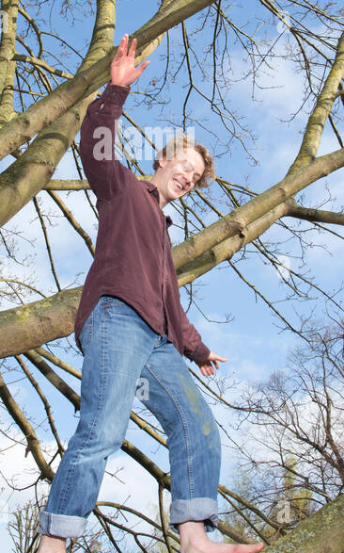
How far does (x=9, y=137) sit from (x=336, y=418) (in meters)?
12.2

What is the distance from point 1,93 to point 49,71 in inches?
42.5

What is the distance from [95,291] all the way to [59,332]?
1003 mm

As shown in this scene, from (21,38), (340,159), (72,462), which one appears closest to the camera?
(72,462)

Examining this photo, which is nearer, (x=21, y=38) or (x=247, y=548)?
(x=247, y=548)

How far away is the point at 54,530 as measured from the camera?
7.74 feet

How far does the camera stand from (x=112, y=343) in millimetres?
2476

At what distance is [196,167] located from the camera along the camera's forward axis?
2982mm

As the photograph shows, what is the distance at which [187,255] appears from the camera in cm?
389

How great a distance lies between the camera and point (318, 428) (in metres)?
15.0

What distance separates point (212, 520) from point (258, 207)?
1.77 metres

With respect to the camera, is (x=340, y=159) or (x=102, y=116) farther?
(x=340, y=159)

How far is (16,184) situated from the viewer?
12.7ft

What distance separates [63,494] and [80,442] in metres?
0.14

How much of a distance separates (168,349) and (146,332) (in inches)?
8.6

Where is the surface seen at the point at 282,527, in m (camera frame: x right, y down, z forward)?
(0.30, 0.69, 2.45)

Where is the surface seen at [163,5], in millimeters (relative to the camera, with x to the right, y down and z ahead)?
(-44, -1337, 4064)

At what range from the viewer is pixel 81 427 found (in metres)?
2.43

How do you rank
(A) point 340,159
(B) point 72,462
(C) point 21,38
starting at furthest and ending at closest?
(C) point 21,38
(A) point 340,159
(B) point 72,462

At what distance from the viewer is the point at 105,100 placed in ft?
8.25

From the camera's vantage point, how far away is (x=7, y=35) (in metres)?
5.14

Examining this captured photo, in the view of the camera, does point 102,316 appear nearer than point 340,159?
Yes

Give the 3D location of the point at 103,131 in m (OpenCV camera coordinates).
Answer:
(-0.21, -0.44, 2.51)
